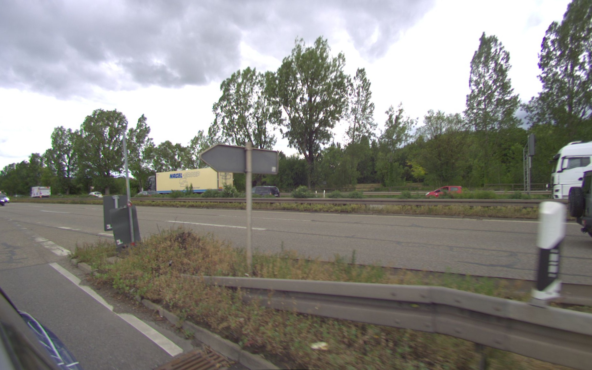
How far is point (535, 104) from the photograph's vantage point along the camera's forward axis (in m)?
33.5

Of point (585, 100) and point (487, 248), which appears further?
point (585, 100)

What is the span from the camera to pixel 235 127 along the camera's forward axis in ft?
169

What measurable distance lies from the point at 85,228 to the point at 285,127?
113 ft

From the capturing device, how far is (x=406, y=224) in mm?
11776

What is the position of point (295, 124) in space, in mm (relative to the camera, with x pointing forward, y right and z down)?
(43074, 569, -8085)

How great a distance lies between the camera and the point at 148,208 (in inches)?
1108

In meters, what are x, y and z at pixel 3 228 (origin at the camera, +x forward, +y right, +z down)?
(13.69, -12.82, 1.94)

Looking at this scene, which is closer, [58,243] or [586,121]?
[58,243]

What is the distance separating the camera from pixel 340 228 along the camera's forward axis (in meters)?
11.2

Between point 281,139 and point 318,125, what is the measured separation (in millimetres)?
5856

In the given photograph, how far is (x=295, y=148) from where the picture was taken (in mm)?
48572

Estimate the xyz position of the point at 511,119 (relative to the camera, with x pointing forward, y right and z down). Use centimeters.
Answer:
(3327, 2378, -680)

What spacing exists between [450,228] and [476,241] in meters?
2.62

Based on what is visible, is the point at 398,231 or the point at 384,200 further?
the point at 384,200

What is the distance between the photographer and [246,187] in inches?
166

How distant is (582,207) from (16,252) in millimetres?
13356

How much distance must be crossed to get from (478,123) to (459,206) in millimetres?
25668

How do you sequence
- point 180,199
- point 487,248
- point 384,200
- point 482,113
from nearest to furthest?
point 487,248
point 384,200
point 180,199
point 482,113

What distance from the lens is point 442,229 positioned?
1012 cm

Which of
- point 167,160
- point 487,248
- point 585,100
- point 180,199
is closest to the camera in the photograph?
point 487,248

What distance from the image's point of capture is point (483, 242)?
25.2ft

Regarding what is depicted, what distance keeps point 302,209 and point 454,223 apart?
27.4ft
